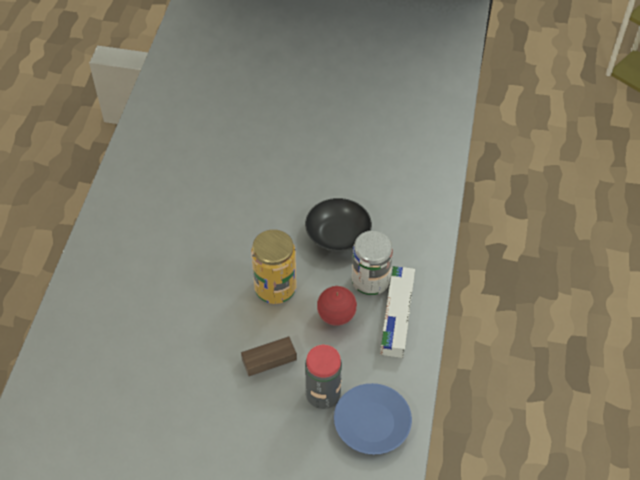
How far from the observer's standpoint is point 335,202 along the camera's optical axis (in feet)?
7.20

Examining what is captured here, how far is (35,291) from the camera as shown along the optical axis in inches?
114.59

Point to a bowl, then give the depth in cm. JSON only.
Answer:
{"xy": [337, 224], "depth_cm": 218.6}

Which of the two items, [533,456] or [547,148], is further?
[547,148]

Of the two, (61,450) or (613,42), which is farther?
(613,42)

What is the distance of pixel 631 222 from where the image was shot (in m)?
3.07

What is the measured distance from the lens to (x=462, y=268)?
2.96 metres

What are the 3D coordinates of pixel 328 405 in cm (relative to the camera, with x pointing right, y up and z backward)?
(1.6, -32.1, -190.6)

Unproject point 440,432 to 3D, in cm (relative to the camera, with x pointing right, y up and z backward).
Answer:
(32.5, -51.8, -264.4)

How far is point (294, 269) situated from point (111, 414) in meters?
0.46

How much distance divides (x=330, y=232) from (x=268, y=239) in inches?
9.30

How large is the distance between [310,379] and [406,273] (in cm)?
35.8

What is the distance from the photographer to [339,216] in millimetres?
2197

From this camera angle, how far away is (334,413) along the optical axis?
1891 millimetres

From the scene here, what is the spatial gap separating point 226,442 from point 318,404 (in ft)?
0.62

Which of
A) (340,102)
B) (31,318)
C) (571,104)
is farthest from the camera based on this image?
(571,104)

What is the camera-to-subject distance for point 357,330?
202.8 cm

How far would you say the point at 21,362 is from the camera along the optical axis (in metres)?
1.98
